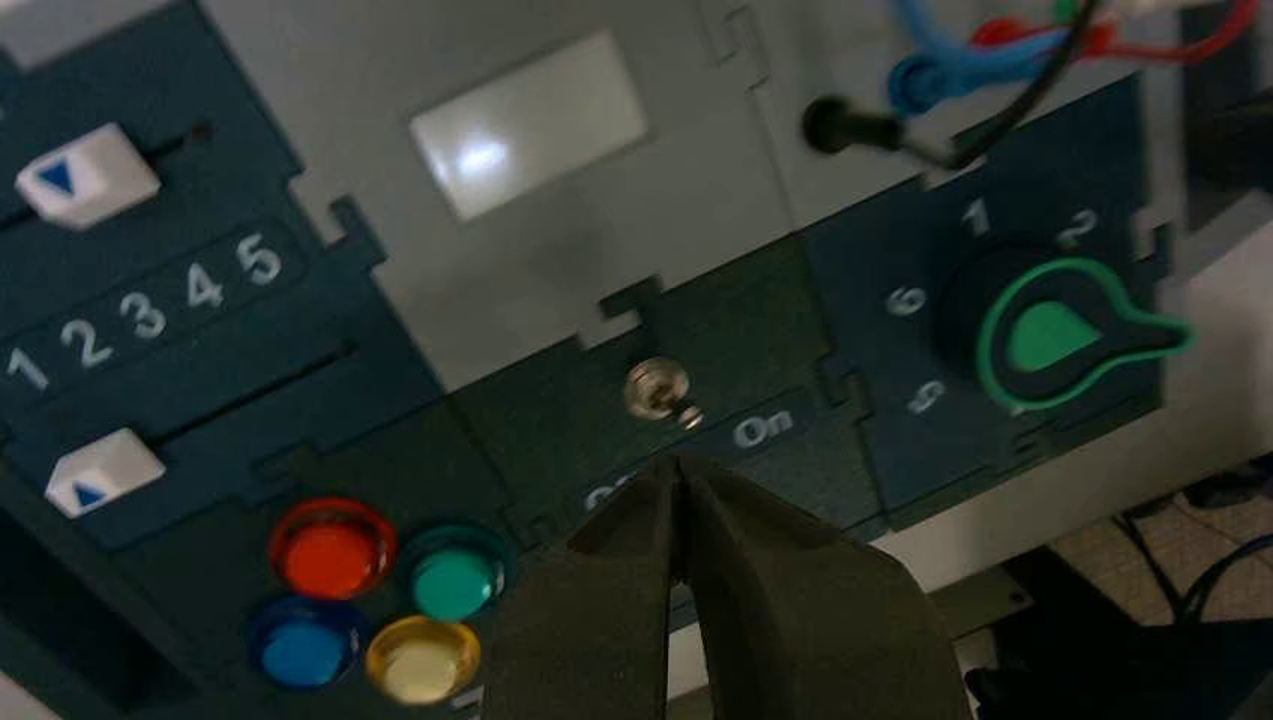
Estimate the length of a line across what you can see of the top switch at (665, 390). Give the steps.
Physical span ≈ 1.7 cm
Endpoints: (659, 420), (671, 361)
Span in pixels = √((671 - 659)² + (420 - 361)²) = 60 px
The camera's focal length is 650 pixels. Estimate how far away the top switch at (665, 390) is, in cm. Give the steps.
Distance from the camera = focal length · physical span / span in pixels = 650 · 1.7 / 60 = 18.4 cm
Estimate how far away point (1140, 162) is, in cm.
17.9
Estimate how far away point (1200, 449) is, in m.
0.337
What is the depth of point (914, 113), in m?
0.160
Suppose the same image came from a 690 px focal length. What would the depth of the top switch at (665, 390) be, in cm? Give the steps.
Distance from the camera = focal length · physical span / span in pixels = 690 · 1.7 / 60 = 19.6 cm
